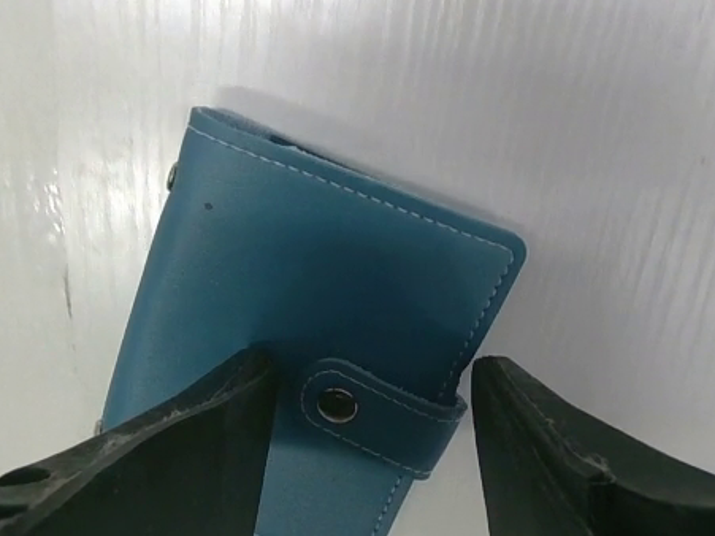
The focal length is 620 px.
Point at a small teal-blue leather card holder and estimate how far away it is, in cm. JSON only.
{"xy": [371, 289], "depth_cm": 14.0}
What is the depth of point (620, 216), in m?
0.16
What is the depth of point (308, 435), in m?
0.15
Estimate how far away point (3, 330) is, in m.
0.17
